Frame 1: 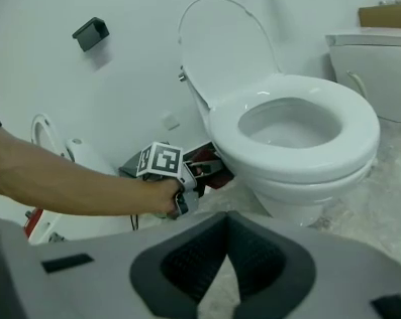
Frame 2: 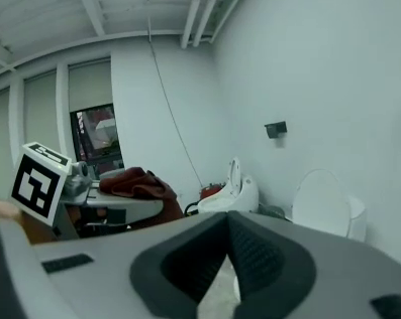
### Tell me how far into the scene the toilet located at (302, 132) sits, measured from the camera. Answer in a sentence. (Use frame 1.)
In camera coordinates, the toilet located at (302, 132) has a depth of 42.8cm.

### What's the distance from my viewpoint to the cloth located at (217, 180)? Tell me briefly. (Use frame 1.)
The cloth located at (217, 180) sits 39.0cm from the camera.

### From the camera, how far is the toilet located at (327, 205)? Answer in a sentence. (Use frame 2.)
The z-distance from the camera to the toilet located at (327, 205) is 58.6cm.

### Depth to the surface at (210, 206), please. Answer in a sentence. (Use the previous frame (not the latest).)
In camera coordinates, the surface at (210, 206) has a depth of 74.4cm.

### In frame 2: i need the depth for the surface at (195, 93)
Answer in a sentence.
The camera sees the surface at (195, 93) at a depth of 213.5cm.

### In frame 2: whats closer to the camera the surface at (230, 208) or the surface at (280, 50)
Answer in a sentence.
Of the surface at (230, 208) and the surface at (280, 50), the shallower in depth is the surface at (280, 50).

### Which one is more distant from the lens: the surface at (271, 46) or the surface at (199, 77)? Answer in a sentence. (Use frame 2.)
Comparing the surface at (271, 46) with the surface at (199, 77), the object at greater depth is the surface at (199, 77).

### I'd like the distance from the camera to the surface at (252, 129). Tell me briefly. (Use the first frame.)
The surface at (252, 129) appears at a camera distance of 53.2cm.

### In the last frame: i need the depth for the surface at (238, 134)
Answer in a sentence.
By my estimate, the surface at (238, 134) is 199.3cm from the camera.

